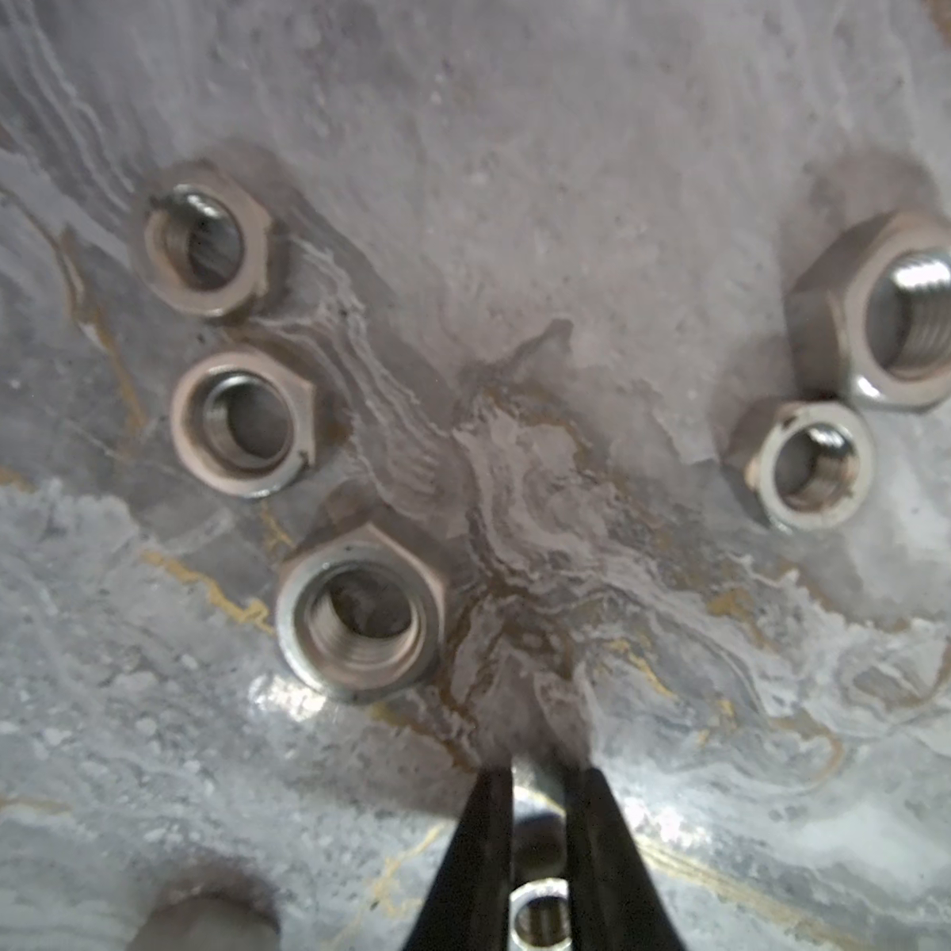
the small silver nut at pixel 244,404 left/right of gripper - left
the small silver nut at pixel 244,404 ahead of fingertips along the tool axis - 0.012 m
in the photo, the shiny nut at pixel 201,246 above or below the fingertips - above
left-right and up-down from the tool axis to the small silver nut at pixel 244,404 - 0.043 m to the left, then 0.063 m up
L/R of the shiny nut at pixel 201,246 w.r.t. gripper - left
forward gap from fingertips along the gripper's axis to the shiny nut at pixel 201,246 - 0.017 m
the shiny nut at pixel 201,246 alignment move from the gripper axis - 0.046 m to the left, then 0.083 m up
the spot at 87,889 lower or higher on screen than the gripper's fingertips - lower
